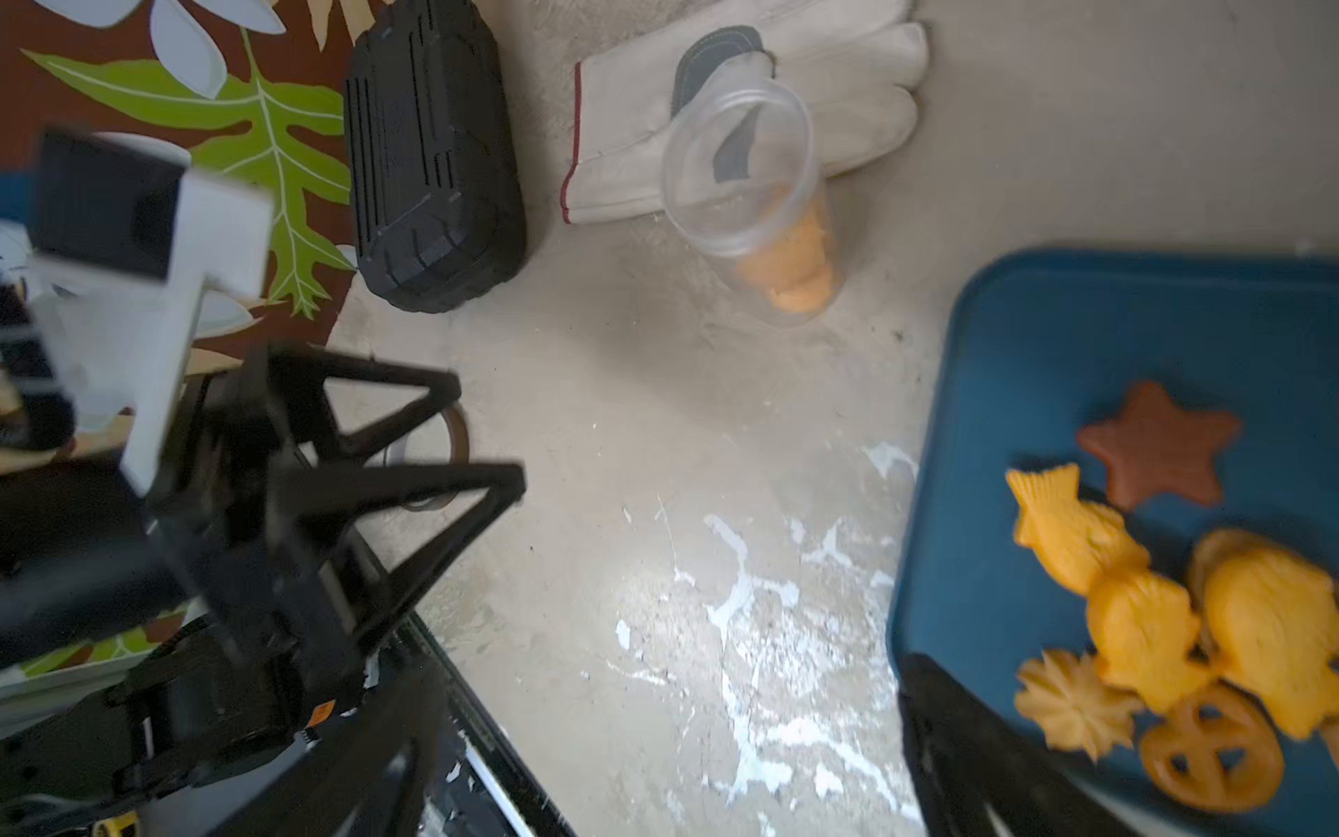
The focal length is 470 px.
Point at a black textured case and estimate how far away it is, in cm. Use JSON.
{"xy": [439, 213], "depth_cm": 34.7}
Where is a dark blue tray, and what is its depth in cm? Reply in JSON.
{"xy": [1071, 323], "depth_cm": 22.7}
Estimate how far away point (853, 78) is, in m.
0.278
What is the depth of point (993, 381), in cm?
23.9
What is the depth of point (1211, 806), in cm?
18.7
